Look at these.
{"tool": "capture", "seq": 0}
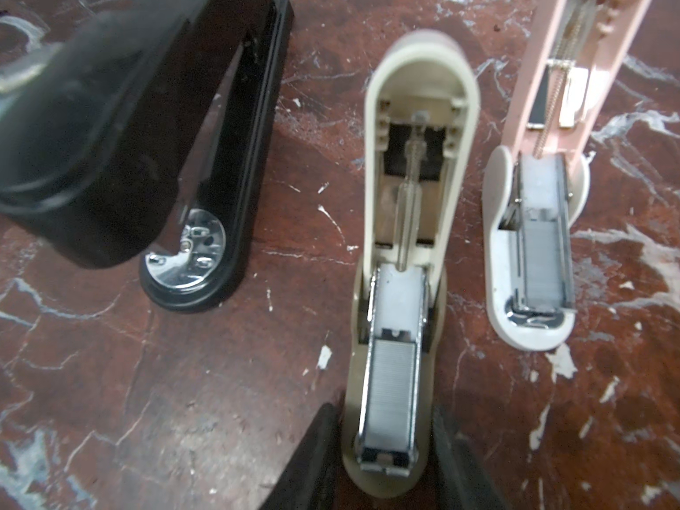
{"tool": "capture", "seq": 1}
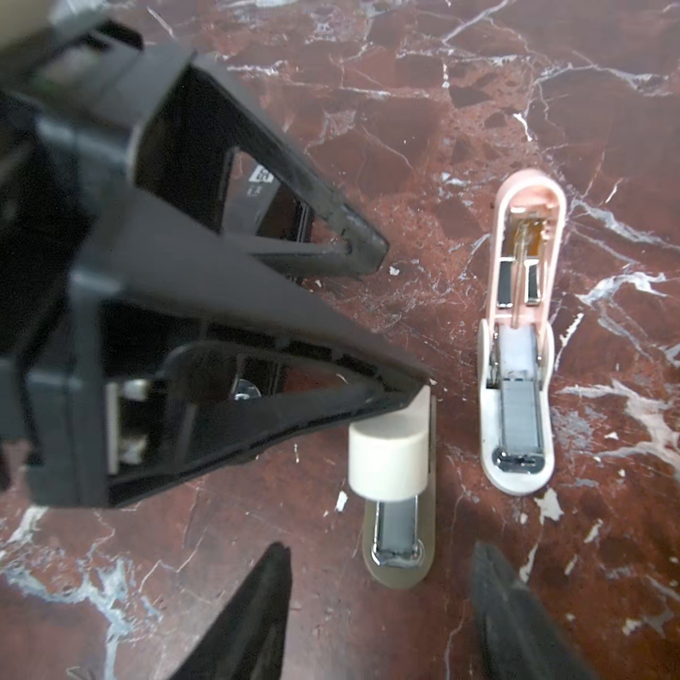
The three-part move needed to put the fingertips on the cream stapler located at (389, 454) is 4 mm to the right, 20 mm up and 13 mm forward.
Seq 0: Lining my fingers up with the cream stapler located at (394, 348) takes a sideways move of 5 mm to the right.
